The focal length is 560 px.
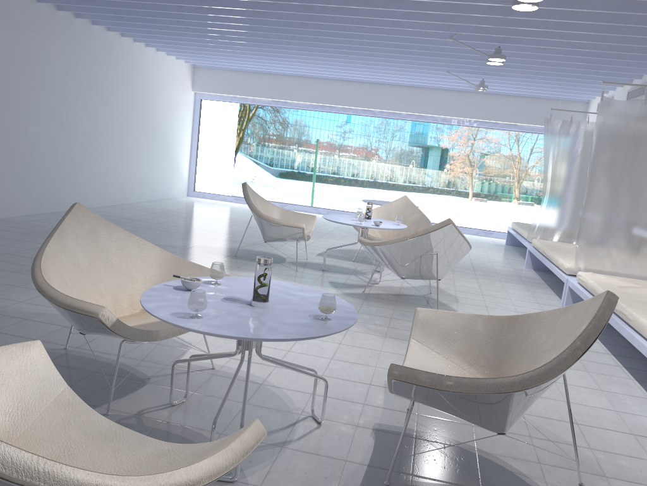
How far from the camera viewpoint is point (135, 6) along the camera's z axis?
20.3 feet

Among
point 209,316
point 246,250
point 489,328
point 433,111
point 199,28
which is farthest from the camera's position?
point 433,111

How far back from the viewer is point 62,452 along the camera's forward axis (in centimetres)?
146

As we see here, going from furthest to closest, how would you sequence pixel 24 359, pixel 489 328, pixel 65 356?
pixel 65 356, pixel 489 328, pixel 24 359

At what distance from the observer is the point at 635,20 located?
4610mm

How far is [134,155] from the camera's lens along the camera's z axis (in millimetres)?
8937

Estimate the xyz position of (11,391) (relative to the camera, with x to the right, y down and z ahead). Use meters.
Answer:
(-0.87, 0.41, 1.56)

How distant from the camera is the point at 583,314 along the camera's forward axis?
2083mm

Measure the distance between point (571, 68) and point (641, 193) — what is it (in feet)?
8.51

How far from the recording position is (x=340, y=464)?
2084mm

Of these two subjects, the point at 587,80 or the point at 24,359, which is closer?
the point at 24,359

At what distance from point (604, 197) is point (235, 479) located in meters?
4.10

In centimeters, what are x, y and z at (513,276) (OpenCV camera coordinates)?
(218, 38, 641)

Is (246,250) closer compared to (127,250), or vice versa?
(127,250)

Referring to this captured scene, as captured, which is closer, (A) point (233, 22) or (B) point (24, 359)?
(B) point (24, 359)

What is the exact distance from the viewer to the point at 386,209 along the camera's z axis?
6.56 m

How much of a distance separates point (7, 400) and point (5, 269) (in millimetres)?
3094

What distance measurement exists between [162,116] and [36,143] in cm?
313

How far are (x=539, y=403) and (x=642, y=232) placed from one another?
8.52ft

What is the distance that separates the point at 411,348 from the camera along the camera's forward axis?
8.06 ft

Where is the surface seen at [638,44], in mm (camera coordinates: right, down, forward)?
(2951, -1856, 5249)

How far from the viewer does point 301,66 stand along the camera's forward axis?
9042mm

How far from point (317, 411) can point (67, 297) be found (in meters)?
1.15
